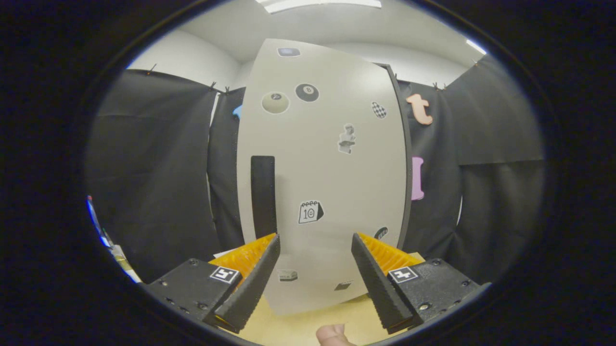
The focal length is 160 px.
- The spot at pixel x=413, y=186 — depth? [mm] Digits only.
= 806
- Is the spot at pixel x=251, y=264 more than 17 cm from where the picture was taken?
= nope
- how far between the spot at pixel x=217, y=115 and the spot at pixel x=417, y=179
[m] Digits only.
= 1.409
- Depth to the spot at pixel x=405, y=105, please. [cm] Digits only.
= 78.4
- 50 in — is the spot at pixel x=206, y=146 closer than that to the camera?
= yep
